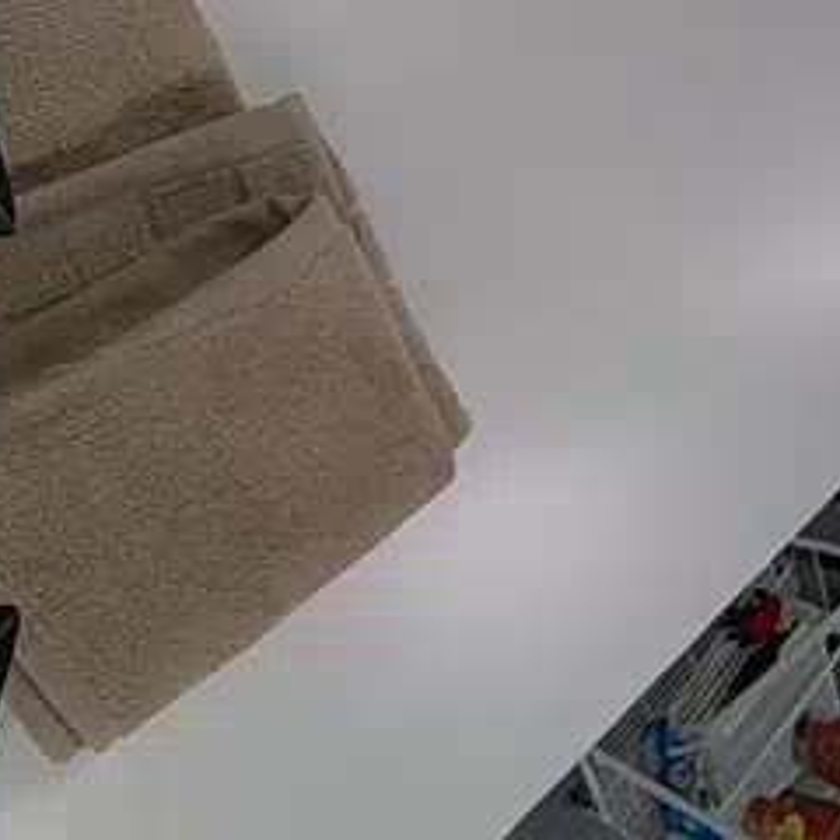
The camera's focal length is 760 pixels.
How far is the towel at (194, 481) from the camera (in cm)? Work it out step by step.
Actual size ≈ 13.0 cm
Edge pixels: (63, 301), (288, 609)
Size in the image = √((288 - 63)² + (609 - 301)²) = 381 px
Depth = focal length × actual size / size in the image = 760 × 13.0 / 381 = 25.9 cm
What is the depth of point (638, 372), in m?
0.41
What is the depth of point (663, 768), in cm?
148.7
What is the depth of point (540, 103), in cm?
35.8
